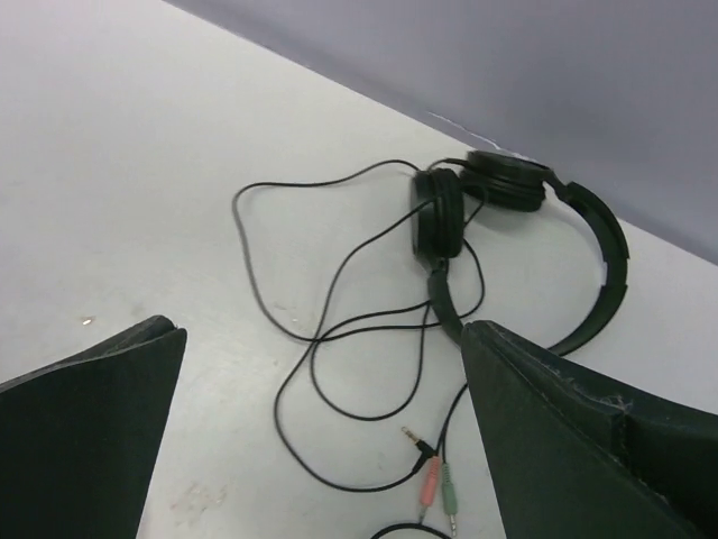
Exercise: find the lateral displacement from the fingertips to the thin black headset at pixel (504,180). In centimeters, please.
13 centimeters to the right
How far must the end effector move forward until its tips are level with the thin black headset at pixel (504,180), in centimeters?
20 centimeters
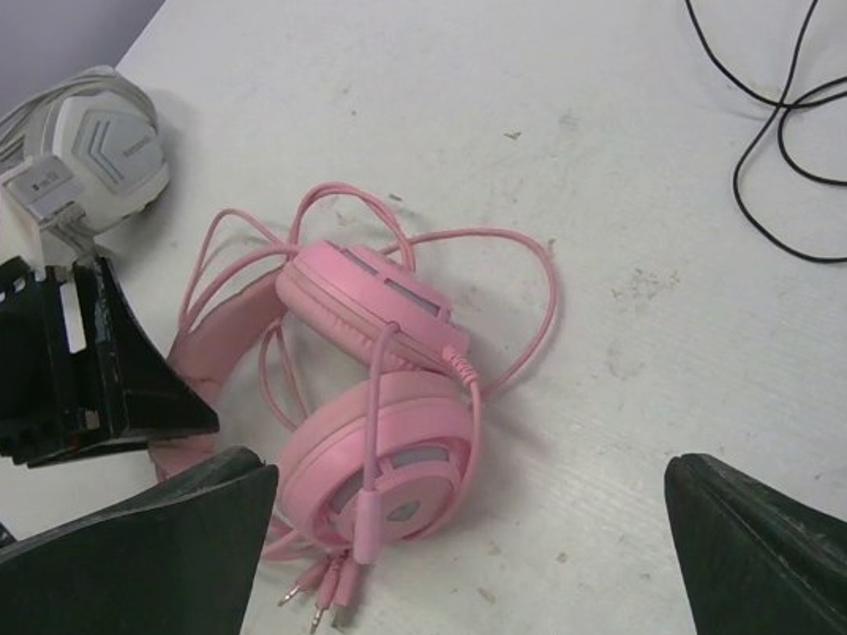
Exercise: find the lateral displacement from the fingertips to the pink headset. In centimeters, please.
4 centimeters to the left
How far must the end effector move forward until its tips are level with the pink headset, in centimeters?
9 centimeters
